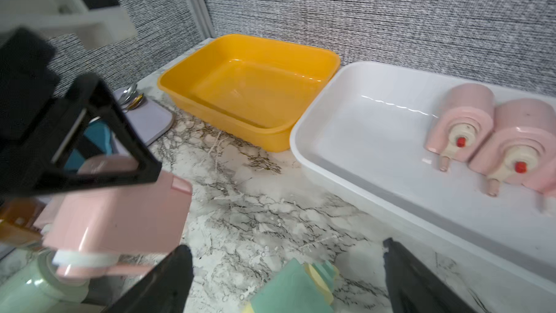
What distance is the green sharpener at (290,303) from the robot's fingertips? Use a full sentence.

Measured at the fingertips, my distance to the green sharpener at (290,303) is 0.102 m.

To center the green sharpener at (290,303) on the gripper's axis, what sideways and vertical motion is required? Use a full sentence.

The sideways and vertical offset from the gripper's axis to the green sharpener at (290,303) is 0.002 m to the right and 0.096 m down.

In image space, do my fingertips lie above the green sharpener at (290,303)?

Yes.

